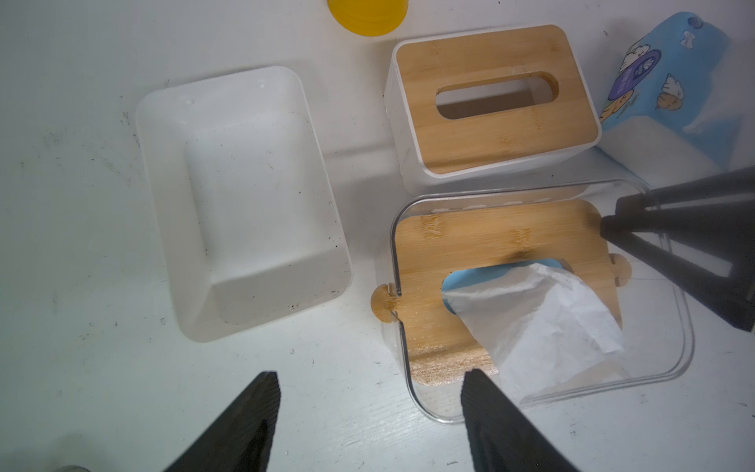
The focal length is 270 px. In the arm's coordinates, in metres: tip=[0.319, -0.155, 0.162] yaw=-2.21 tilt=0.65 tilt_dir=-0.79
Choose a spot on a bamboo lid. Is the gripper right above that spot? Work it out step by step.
Bamboo lid: pixel (490, 240)
Going straight down, the gripper lands at: (354, 321)
Gap right in the image ≈ 0.095 m
Gap up in the image ≈ 0.060 m
Image right, in the arm's axes = (cos(yaw), sin(yaw)) = (cos(-2.21), sin(-2.21)) = (-0.597, -0.803)
Image up, in the arm's axes = (-sin(yaw), cos(yaw)) = (0.803, -0.597)
Move = gap right * image right + gap up * image up = 0.095 * (-0.597, -0.803) + 0.060 * (0.803, -0.597) = (-0.009, -0.112) m
Goal = tip + move = (0.319, -0.155) + (-0.009, -0.112) = (0.310, -0.267) m
Distance to move = sqrt((-0.009)^2 + (-0.112)^2) = 0.112 m
Lined up (within 0.02 m)? 0.112 >= 0.02, so no
